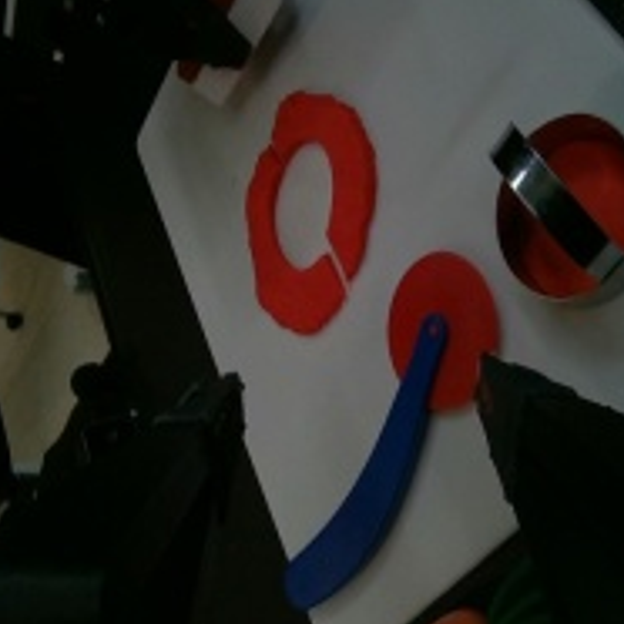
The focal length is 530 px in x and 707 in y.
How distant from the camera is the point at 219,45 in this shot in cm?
33.6

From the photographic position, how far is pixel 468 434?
9.98 inches

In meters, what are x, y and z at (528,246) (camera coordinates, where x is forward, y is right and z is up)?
(0.229, 0.096, 0.022)

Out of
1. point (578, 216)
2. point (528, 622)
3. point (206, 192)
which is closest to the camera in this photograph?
point (578, 216)

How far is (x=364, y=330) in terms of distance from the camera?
29.7 cm

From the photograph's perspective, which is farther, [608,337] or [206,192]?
[206,192]

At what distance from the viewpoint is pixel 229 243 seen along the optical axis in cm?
37.8

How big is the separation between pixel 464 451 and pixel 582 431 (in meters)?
0.162

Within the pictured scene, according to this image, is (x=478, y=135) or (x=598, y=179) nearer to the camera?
(x=598, y=179)

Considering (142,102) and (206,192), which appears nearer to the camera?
(206,192)

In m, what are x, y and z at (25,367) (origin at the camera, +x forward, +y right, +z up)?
(2.273, -1.215, -0.176)

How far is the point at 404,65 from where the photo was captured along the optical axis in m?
0.291

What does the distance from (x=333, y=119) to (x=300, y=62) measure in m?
0.051

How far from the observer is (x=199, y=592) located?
4.37 inches

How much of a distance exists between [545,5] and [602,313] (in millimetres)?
111

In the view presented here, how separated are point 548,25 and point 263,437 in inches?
9.39

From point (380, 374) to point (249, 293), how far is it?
0.114m

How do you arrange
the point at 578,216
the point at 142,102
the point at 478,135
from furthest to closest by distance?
the point at 142,102 → the point at 478,135 → the point at 578,216

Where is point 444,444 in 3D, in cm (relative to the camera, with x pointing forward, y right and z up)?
(26.1, 6.7, -5.0)

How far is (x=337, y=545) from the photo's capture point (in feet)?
0.949

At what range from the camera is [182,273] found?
41.8 centimetres

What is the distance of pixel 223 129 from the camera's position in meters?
0.390

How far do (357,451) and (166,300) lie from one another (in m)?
0.209
